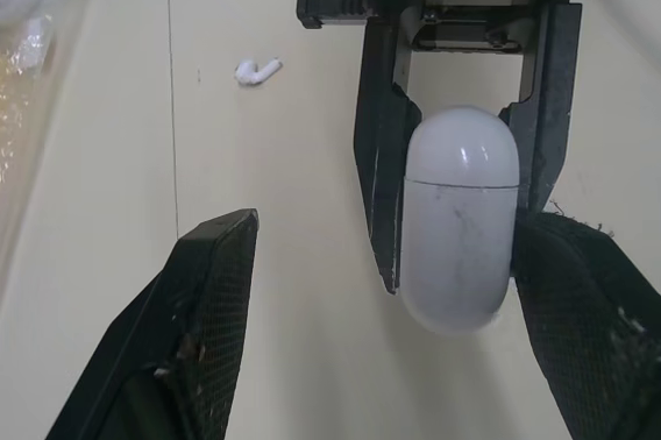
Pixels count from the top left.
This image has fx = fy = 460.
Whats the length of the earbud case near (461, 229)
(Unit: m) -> About 0.045 m
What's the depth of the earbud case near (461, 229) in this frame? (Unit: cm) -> About 8.7 cm
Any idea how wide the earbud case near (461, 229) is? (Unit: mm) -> About 22 mm
